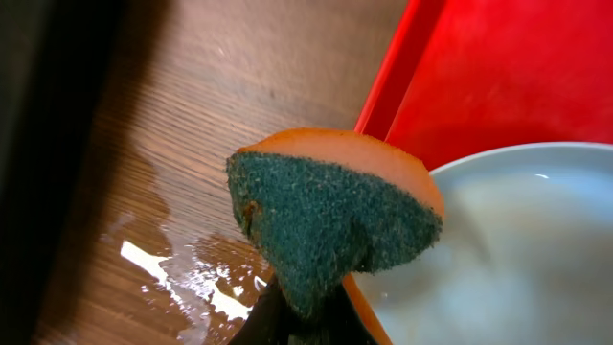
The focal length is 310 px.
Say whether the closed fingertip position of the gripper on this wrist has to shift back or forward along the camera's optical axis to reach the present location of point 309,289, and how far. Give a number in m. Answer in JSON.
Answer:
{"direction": "back", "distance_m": 0.026}

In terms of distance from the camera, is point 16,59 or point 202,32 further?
point 202,32

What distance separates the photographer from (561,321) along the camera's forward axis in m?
0.129

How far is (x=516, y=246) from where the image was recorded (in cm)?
13.2

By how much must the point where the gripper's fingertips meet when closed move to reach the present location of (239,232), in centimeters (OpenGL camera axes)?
(-3.3, 0.4, -6.4)

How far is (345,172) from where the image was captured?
0.227ft

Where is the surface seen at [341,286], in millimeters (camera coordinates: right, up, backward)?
(9, -29, -79)

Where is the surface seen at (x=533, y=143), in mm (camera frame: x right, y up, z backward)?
(95, 13, -130)

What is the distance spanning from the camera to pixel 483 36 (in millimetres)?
132

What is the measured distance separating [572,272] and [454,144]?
0.233ft

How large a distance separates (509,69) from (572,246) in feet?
0.257

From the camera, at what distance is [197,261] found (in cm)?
16.4

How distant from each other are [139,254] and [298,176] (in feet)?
0.472

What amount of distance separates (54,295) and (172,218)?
3.74 inches

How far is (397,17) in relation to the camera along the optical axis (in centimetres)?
14.0

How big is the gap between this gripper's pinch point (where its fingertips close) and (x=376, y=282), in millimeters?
60

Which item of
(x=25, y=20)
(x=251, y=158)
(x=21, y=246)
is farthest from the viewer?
(x=21, y=246)

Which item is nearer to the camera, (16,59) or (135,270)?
(16,59)

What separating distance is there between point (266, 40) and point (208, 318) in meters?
0.147

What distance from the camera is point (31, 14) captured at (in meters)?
0.126

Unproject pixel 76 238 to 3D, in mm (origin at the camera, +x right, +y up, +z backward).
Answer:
(-134, -38, -179)

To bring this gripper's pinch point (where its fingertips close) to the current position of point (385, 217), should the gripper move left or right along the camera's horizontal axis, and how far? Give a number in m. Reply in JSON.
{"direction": "right", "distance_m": 0.019}

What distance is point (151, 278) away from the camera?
0.559 feet

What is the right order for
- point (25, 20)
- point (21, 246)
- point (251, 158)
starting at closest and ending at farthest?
point (251, 158), point (25, 20), point (21, 246)

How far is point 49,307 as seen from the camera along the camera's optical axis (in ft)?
0.607

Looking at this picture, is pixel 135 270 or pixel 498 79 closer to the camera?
pixel 498 79
